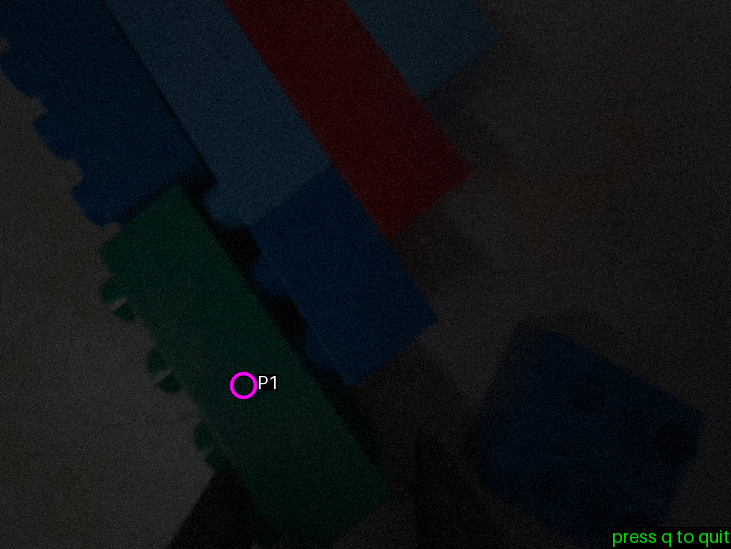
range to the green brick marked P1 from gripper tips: 3 cm.
